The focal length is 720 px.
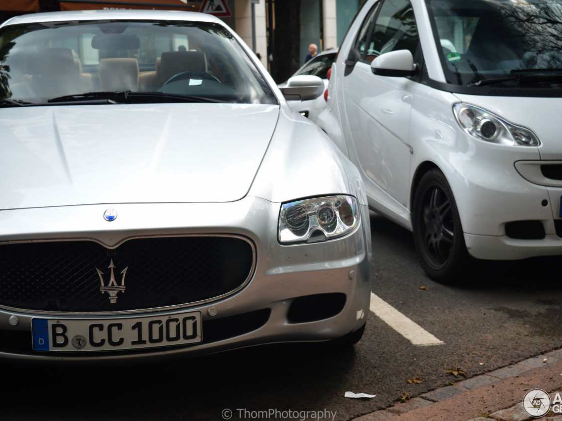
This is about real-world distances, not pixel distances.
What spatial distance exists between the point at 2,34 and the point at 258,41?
19.8m

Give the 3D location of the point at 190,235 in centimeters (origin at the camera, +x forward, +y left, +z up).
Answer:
(250, 31, -9)

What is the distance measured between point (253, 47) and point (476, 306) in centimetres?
857

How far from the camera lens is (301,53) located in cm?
2519

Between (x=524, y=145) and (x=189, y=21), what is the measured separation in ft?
6.95

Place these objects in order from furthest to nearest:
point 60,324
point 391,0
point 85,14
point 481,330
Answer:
point 391,0 → point 85,14 → point 481,330 → point 60,324

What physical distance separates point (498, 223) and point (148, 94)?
2010 millimetres

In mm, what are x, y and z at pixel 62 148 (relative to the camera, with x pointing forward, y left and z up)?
(2933, 894, 253)

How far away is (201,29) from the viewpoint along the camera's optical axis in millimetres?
4366

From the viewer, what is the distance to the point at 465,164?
4.00 m

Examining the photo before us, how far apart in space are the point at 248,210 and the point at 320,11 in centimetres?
2388

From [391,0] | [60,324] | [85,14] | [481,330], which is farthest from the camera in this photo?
[391,0]

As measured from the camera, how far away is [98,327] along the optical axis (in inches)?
97.0

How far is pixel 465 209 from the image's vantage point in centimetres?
399

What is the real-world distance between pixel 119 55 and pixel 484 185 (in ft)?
6.99

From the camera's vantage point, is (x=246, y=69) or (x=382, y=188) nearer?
(x=246, y=69)

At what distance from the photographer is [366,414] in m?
2.72

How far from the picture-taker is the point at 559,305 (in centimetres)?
398

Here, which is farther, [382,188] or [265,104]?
[382,188]

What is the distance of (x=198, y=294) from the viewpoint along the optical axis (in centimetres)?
255

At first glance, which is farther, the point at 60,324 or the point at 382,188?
the point at 382,188

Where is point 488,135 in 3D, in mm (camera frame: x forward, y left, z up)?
(3970, -1150, 416)

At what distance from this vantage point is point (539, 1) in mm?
4845
